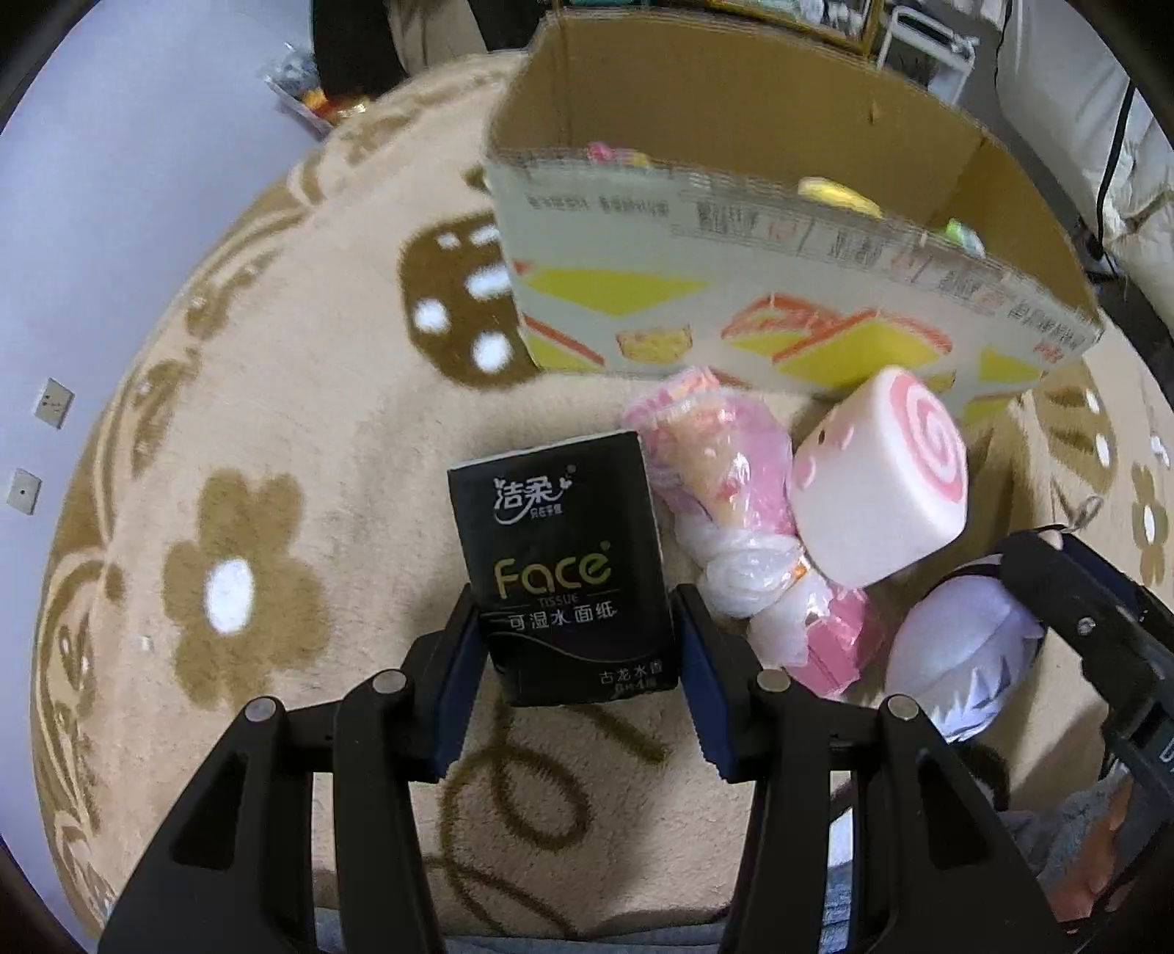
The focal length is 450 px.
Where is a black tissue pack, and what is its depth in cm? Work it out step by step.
Position in the image: (556, 525)
Opposite edges: (473, 595), (660, 555)
Apparent size = √((660 - 473)² + (595 - 555)²) = 191 px
Real size ≈ 4.4 cm
Distance from the camera = focal length · real size / apparent size = 450 · 4.4 / 191 = 10.4 cm
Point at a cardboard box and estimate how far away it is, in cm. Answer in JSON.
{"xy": [698, 256], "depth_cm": 11.1}
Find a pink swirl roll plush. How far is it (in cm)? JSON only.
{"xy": [878, 478], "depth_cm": 11.0}
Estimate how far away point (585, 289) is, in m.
0.13
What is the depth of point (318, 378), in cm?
18.9
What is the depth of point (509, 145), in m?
0.10
